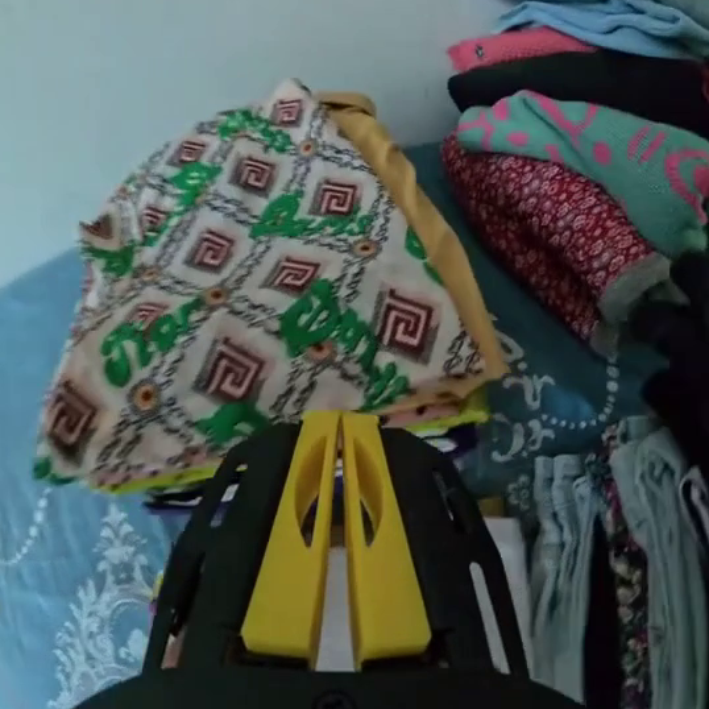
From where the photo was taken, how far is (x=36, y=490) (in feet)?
0.999

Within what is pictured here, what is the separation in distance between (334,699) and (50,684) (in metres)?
0.458

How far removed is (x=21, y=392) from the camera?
366 mm

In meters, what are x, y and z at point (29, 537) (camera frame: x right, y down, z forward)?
(-0.367, 0.185, 0.278)

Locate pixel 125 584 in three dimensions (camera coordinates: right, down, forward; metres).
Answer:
(-0.218, 0.208, 0.260)

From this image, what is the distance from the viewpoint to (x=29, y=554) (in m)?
0.268

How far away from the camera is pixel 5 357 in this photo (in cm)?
39.3

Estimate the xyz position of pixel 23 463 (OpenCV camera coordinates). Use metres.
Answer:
(-0.401, 0.110, 0.321)

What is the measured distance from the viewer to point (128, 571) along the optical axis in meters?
0.267

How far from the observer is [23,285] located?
45.4 cm

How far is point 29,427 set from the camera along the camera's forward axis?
1.125 feet

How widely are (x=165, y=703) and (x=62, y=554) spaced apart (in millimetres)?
396

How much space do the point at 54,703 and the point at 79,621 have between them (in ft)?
0.390

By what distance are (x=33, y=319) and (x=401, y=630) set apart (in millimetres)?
611

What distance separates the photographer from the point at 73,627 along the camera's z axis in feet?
0.764

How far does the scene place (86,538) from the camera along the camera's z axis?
0.281 metres

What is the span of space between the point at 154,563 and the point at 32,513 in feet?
0.604
